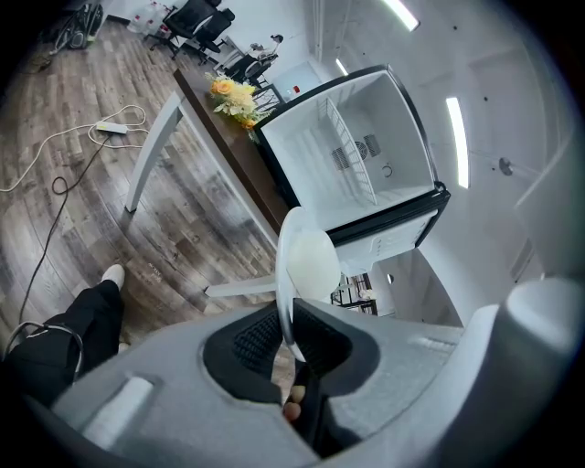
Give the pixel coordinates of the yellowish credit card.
not in the image
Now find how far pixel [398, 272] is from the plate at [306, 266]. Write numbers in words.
five hundred twenty-nine centimetres
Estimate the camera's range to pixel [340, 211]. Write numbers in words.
fifty centimetres
